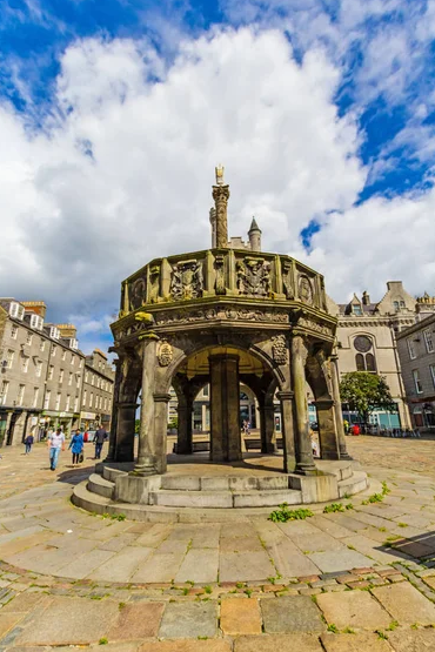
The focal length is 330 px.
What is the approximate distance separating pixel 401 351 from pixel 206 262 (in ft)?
135

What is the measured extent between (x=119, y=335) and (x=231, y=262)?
4.03m

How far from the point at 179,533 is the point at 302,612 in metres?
2.71

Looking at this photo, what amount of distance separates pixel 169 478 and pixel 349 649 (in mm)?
4874

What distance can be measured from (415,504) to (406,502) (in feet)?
0.74

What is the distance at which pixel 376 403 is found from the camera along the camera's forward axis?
42112 mm

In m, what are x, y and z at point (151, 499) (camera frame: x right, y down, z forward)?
(-1.36, 3.57, 6.54)

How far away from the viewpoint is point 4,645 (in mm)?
2777

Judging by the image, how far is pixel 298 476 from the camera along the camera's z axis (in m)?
6.91

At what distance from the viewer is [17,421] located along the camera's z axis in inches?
1226

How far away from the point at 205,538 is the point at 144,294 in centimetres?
609

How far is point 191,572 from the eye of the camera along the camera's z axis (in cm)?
399

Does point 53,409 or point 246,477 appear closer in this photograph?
point 246,477

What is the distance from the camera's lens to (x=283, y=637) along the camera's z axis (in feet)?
9.23

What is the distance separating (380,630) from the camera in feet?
9.43

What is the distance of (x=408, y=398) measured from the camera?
134 ft

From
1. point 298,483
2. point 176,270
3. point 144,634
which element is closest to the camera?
point 144,634

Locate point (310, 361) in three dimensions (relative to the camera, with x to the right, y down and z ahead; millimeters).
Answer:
(2806, 1068, 9799)

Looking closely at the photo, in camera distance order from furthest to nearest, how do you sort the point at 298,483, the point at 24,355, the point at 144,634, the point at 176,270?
1. the point at 24,355
2. the point at 176,270
3. the point at 298,483
4. the point at 144,634

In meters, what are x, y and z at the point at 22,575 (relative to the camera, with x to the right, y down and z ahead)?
(-2.52, 3.23, 4.09)

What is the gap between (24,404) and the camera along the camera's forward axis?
32.0m

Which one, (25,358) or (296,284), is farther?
(25,358)
